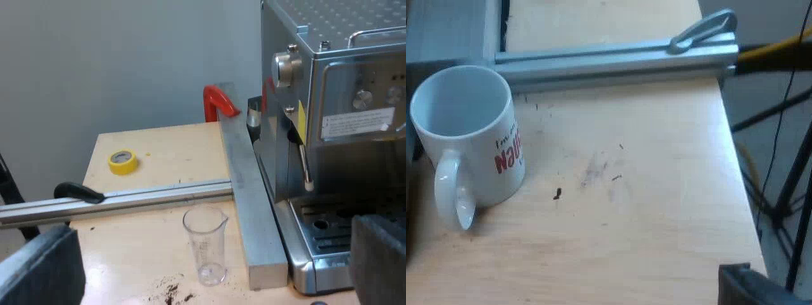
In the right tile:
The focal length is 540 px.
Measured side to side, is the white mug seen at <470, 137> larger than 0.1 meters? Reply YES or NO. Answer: NO
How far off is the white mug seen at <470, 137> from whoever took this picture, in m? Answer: About 0.414 meters
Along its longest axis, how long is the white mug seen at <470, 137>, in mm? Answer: About 122 millimeters
